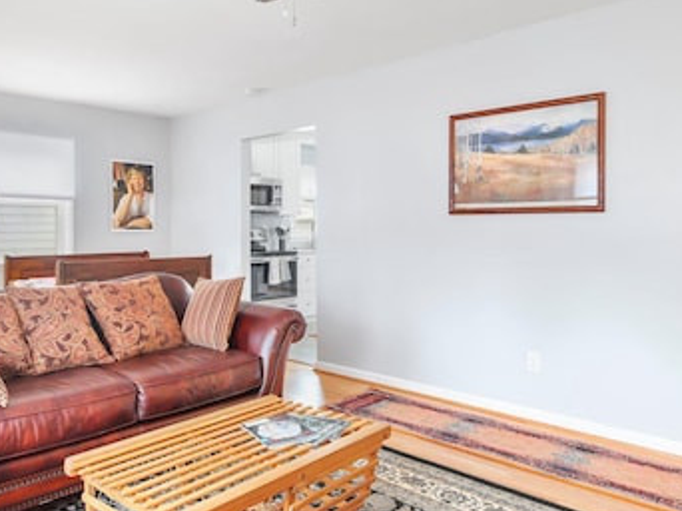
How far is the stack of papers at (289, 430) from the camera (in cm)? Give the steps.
Endpoints: (244, 430), (348, 424)
Actual span ~ 36.5 cm
Apparent span = sqrt((348 - 244)**2 + (430 - 424)**2) = 104 px
Focal length ~ 570 px
Depth = focal length * actual span / apparent span = 570 * 36.5 / 104 = 200.0 cm
